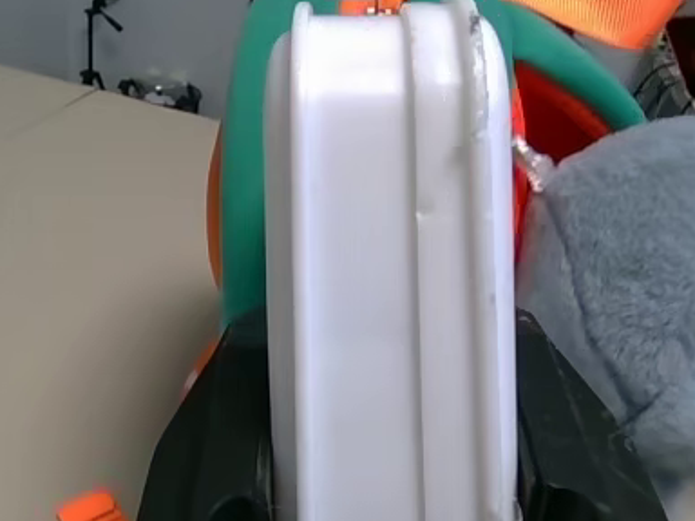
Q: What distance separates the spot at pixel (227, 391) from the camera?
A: 3.6 inches
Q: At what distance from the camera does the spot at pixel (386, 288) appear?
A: 3.2 inches
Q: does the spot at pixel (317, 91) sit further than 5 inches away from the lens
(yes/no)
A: No
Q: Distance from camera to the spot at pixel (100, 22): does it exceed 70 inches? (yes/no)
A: Yes
